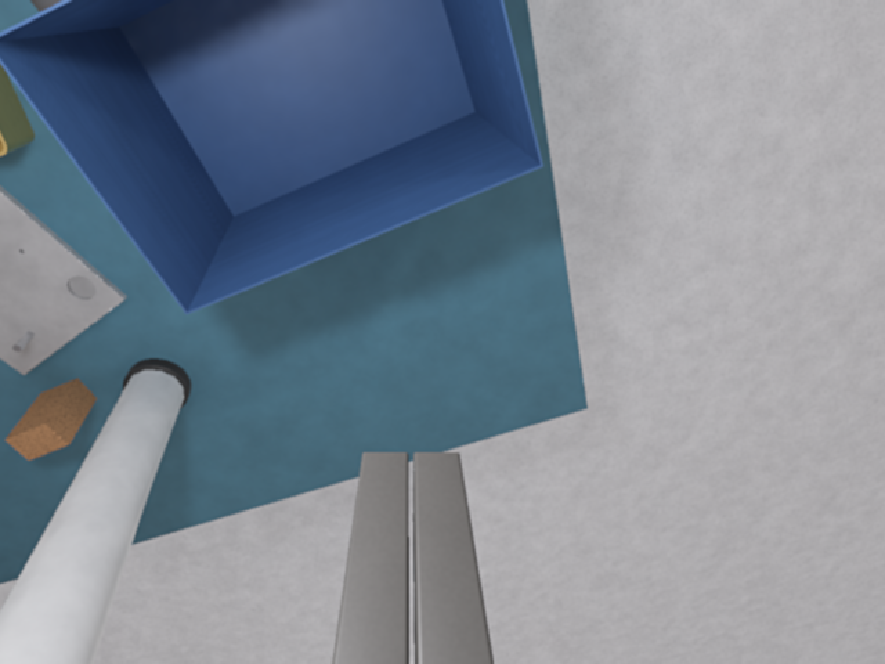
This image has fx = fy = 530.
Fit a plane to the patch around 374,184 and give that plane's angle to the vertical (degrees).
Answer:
0
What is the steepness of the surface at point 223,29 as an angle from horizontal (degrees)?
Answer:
0
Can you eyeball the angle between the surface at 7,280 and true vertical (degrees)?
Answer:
90
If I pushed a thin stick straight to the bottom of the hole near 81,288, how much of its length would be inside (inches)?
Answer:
0.2
